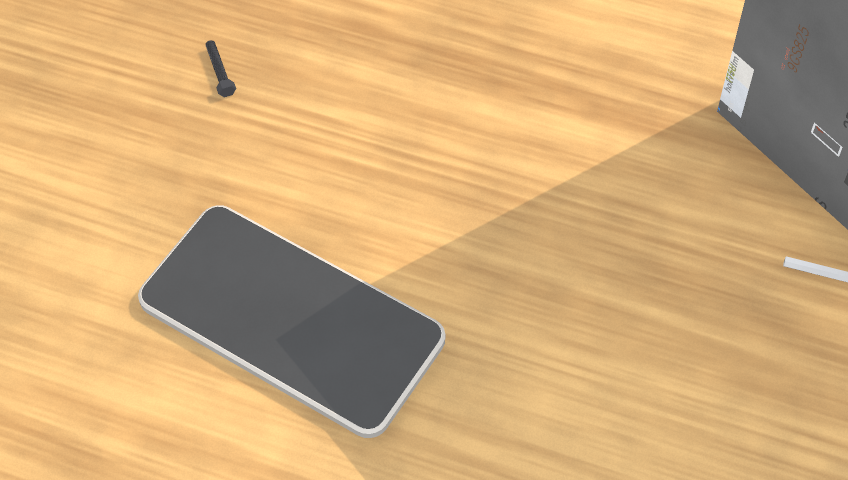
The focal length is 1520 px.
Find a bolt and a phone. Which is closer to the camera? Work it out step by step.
Bolt: at (220, 72), depth ~ 87.2 cm
Phone: at (293, 320), depth ~ 78.5 cm
Comparison: 78.5 < 87.2
Closer: phone
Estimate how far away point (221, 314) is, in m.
0.788
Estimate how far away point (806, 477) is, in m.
0.745
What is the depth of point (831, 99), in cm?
76.6
